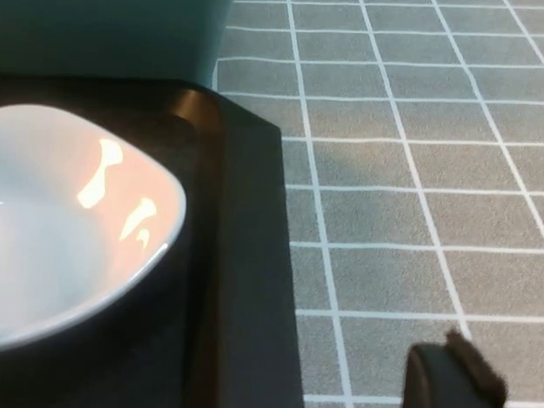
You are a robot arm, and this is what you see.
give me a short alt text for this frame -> Shiny bowl on a black surface beside grey tiles
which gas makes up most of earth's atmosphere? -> Nitrogen makes up most of Earth's atmosphere.
How far away from the viewer does the point at (289,384) sit? -> 23.0 centimeters.
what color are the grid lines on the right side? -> The grid lines are white.
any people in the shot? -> No, none visible.
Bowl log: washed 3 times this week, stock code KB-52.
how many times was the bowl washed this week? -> It was washed 3 times this week.
For this image, determine the depth of the dish at (36,213). -> 30.9 centimeters.
